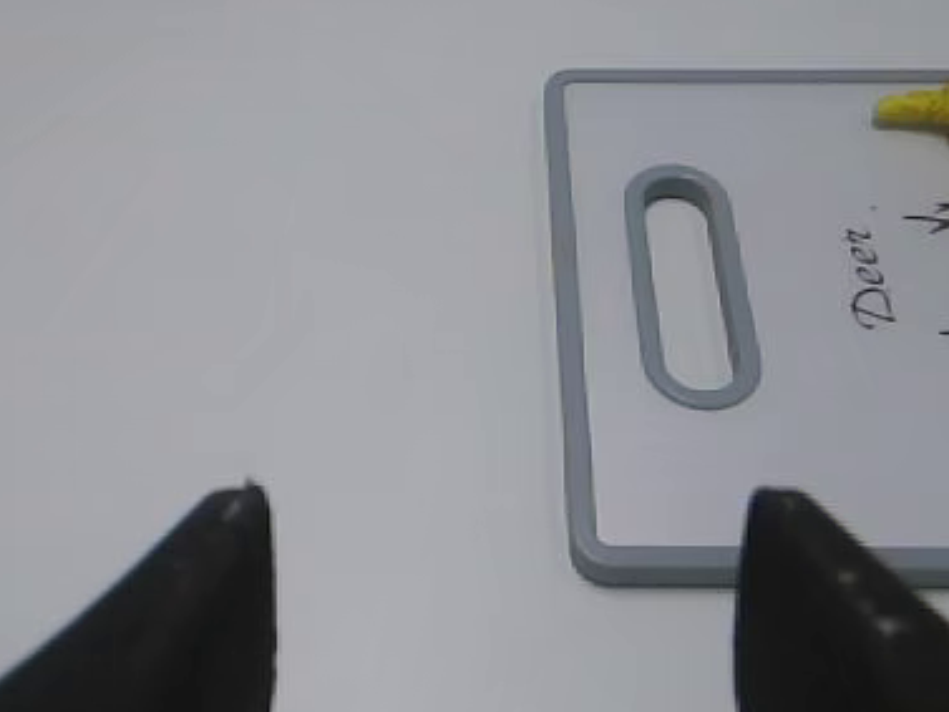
1. Shifting the gripper to the camera's right: is that moving closer to the handle?
yes
2. Rotate the picture 90 degrees clockwise: which edge, top or bottom, is the handle now closer to?
bottom
